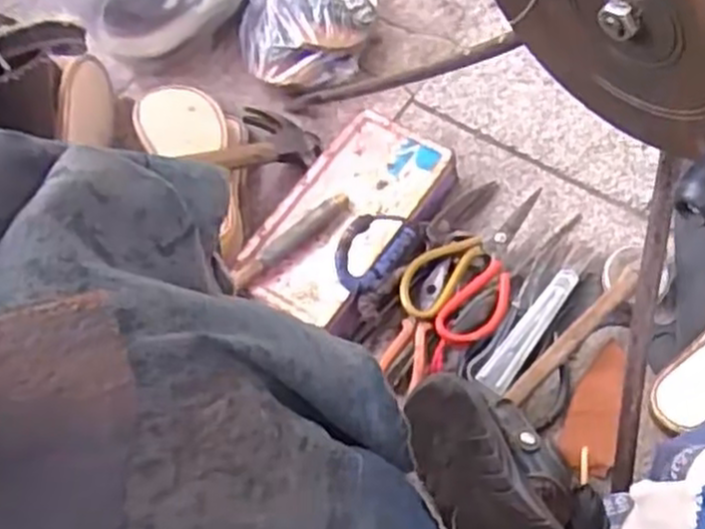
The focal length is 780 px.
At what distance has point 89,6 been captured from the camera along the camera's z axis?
0.95 m

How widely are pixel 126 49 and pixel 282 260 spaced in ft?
1.21

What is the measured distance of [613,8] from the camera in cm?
29.0

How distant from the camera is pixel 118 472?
0.965 ft

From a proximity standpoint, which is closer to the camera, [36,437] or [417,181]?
[36,437]

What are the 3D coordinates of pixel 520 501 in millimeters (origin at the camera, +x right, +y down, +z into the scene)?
(131, 183, 583)

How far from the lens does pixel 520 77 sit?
86.3 cm

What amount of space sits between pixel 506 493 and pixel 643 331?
0.703 ft

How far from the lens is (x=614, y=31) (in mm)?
299

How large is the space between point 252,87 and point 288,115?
0.229 feet

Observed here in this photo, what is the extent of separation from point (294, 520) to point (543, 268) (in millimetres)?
415

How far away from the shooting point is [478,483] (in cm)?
60.1

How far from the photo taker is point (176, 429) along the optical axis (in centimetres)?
32.7

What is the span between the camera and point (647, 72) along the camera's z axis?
320mm

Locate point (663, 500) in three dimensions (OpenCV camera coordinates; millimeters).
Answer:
(170, 130, 397)

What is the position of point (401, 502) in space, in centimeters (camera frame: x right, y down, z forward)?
(3.8, 16.8, 55.3)

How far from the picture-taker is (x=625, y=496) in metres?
0.44

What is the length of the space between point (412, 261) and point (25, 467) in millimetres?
486

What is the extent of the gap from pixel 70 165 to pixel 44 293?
0.07m
